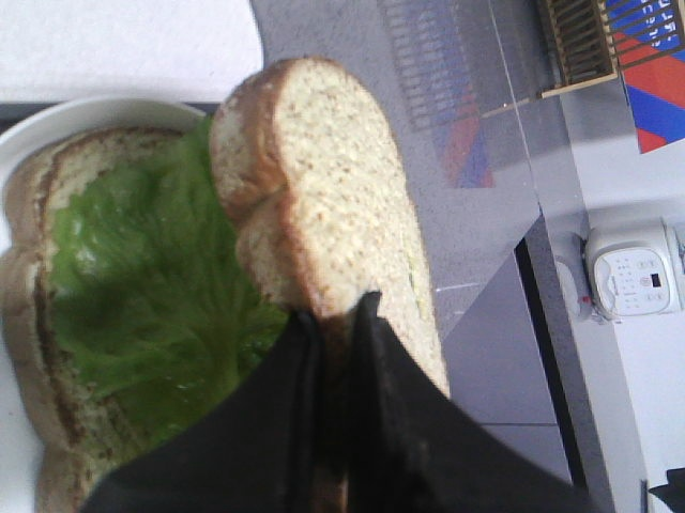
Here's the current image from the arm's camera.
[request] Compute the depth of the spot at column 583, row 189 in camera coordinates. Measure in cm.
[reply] approximately 146.5 cm
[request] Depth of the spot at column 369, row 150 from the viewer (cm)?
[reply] approximately 14.3 cm
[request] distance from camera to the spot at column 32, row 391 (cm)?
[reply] approximately 14.8 cm
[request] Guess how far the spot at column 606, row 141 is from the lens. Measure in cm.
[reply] approximately 142.0 cm
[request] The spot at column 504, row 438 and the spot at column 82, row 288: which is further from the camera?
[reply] the spot at column 504, row 438
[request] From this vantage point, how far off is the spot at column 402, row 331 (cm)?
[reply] approximately 13.5 cm
